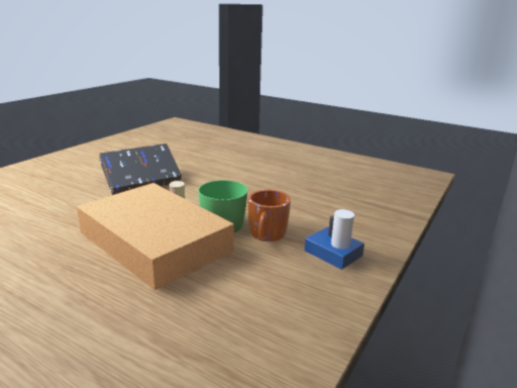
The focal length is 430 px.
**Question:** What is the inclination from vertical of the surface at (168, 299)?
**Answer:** 90°

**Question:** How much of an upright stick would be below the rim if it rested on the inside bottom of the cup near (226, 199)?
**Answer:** 6.9 cm

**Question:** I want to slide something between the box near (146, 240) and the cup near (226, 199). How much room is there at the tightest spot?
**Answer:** 0.6 cm

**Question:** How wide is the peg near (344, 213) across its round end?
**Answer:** 3.1 cm

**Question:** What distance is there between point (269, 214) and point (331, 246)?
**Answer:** 11.8 cm

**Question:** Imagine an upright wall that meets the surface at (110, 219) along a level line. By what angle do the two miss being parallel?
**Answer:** 90°

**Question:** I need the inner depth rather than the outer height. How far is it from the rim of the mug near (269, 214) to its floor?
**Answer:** 6.5 cm

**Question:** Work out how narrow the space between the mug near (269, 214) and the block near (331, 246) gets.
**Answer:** 4.9 cm

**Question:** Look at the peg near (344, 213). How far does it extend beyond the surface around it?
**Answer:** 5.7 cm

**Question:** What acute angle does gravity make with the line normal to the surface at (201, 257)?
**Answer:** 90°

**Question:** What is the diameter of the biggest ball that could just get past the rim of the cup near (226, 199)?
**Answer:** 8.7 cm

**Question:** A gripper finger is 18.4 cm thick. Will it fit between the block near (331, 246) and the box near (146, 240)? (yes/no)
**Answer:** No

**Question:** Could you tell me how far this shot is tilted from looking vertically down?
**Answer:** 66°

